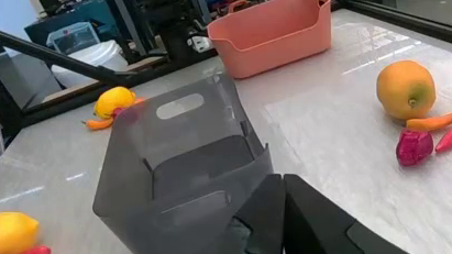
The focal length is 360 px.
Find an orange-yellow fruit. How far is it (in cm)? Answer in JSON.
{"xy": [405, 79], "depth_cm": 35.0}
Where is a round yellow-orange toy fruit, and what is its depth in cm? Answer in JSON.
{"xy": [1, 236], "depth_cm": 33.6}
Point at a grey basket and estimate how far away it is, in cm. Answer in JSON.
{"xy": [187, 165], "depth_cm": 42.1}
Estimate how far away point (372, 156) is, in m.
0.345
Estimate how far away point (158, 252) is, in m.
0.269
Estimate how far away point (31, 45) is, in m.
0.651
